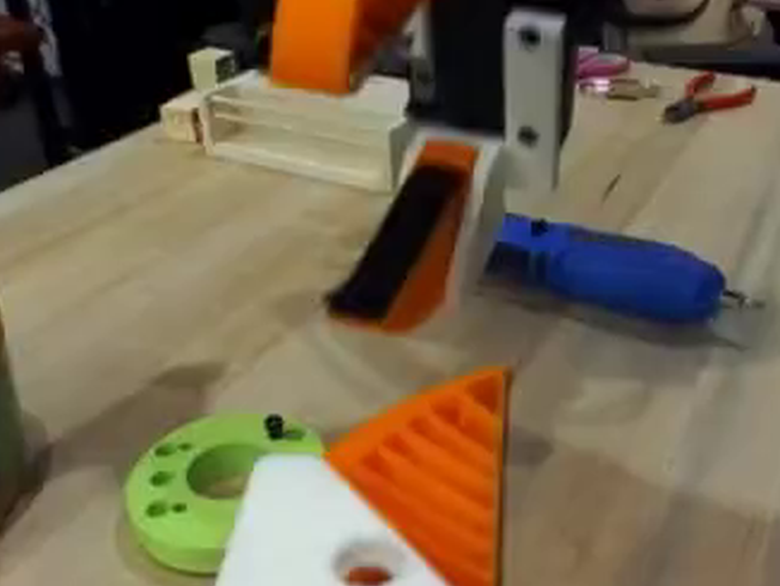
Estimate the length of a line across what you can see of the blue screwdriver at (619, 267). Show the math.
Real size ≈ 4.4 cm
Edges: (611, 309), (626, 237)
Size in pixels = √((626 − 611)² + (309 − 237)²) = 74 px
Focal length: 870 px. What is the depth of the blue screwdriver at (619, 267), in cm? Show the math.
Distance from the camera = focal length × real size / size in pixels = 870 × 4.4 / 74 = 51.7 cm
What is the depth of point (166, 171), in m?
0.711
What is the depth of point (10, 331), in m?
0.510
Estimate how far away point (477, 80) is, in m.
0.298
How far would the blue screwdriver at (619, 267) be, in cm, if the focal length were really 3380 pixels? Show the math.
Distance from the camera = focal length × real size / size in pixels = 3380 × 4.4 / 74 = 201.0 cm
